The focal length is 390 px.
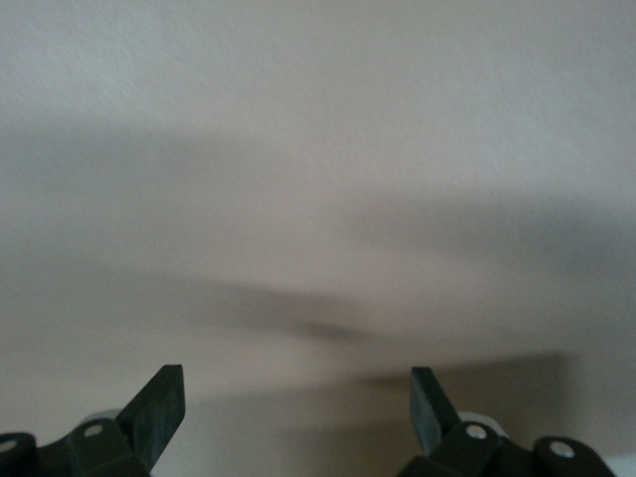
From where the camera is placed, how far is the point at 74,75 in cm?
19.3

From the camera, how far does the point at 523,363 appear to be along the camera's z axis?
22.3cm

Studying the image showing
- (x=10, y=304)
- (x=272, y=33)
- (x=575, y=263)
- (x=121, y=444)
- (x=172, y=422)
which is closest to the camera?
(x=121, y=444)

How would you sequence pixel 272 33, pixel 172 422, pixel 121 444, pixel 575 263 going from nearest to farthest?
pixel 121 444, pixel 172 422, pixel 272 33, pixel 575 263

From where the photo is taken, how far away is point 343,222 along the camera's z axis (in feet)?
0.678

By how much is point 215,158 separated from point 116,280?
0.305 feet

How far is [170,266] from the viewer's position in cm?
21.7

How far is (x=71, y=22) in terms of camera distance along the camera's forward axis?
187 millimetres

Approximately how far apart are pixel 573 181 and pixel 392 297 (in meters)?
0.111

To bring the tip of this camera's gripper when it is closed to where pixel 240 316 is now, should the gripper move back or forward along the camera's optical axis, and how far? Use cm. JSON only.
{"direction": "forward", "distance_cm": 5.9}

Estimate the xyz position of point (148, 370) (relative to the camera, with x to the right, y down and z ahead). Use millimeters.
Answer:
(-106, 78, 235)

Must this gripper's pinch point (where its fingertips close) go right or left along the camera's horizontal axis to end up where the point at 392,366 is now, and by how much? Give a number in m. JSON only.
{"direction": "right", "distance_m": 0.052}

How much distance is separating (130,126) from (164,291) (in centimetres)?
9.2

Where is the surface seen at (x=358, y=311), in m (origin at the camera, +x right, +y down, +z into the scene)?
(0.021, 0.039, 0.219)

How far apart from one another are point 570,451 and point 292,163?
16.0cm

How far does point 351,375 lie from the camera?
0.230m

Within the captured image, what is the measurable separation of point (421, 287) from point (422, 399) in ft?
0.293

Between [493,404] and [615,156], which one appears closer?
[615,156]

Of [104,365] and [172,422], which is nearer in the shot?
[172,422]

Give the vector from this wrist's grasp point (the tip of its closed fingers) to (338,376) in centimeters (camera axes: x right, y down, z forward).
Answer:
(2.1, 1.8, 6.7)

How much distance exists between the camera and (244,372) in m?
0.233

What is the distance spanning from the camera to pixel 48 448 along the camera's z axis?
0.103 metres

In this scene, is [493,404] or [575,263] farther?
[493,404]

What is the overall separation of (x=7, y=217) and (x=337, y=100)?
19.3cm

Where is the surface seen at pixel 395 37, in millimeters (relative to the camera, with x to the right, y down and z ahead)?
(35, -98, 183)

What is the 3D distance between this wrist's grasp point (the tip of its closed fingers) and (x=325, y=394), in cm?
7.7

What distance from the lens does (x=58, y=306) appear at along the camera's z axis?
227 millimetres
